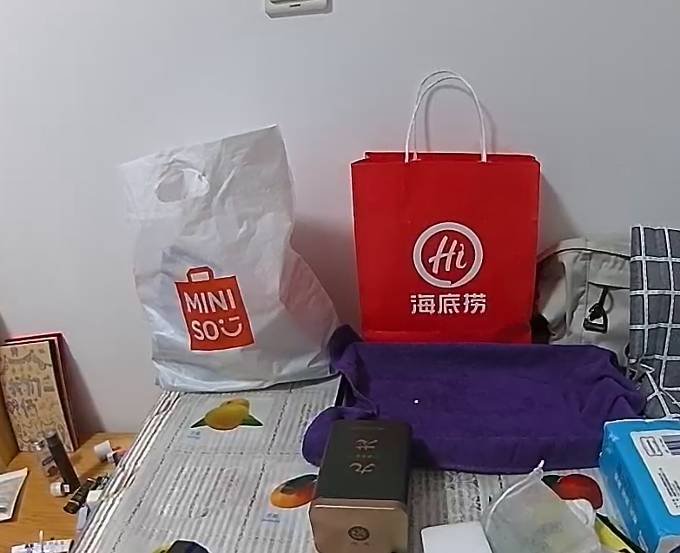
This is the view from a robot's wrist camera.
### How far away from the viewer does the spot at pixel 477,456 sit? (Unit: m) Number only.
0.488

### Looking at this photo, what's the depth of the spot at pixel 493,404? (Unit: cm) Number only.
60.1

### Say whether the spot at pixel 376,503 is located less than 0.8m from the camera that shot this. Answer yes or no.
yes

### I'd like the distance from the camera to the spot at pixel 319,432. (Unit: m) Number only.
0.527

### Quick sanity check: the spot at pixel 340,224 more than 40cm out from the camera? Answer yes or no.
yes

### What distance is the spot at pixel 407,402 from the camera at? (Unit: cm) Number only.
61.9

